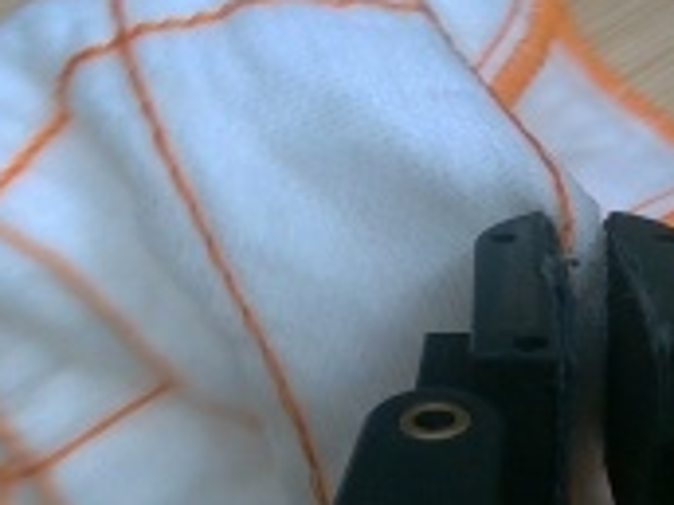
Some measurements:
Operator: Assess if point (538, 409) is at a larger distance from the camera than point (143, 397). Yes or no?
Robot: No.
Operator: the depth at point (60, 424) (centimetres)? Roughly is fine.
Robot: 16 cm.
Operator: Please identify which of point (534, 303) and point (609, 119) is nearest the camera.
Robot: Point (534, 303).
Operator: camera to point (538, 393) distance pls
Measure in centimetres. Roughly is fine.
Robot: 7 cm.
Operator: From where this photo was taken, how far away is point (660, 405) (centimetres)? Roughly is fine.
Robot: 7 cm.
